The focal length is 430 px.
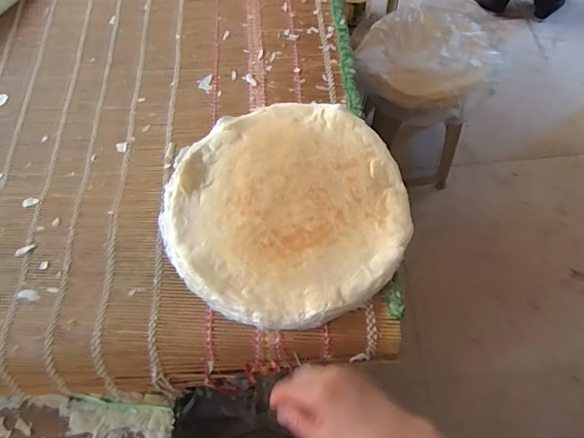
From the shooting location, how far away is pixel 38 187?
0.77 metres

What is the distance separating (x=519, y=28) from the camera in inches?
82.37

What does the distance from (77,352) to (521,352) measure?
1.33 m

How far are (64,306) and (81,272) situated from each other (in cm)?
5.5

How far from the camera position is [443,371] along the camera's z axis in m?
1.37

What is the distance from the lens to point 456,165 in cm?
173.3

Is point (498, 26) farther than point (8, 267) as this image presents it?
Yes

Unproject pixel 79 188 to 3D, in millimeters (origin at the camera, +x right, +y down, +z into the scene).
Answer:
(-379, -55, 758)

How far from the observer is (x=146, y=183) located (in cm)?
74.3

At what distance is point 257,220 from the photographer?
654mm

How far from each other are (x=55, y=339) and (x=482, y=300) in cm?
126.2

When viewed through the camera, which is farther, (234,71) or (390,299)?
(234,71)

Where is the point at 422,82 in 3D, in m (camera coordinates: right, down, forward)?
(0.363, -0.382, 1.200)

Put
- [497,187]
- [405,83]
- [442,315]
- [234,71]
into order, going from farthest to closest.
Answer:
[497,187]
[442,315]
[405,83]
[234,71]

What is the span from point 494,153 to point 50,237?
5.365 ft

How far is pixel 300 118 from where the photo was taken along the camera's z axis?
745mm

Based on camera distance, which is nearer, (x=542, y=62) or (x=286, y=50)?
(x=286, y=50)

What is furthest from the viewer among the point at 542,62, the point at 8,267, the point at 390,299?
the point at 542,62

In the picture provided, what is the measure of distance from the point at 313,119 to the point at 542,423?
1232mm

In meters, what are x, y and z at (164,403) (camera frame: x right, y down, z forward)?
(-0.211, 0.305, 0.706)

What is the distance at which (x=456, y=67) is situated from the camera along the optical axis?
49.77 inches

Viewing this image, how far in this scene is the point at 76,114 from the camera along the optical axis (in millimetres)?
844

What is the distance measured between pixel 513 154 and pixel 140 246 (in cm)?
157.9
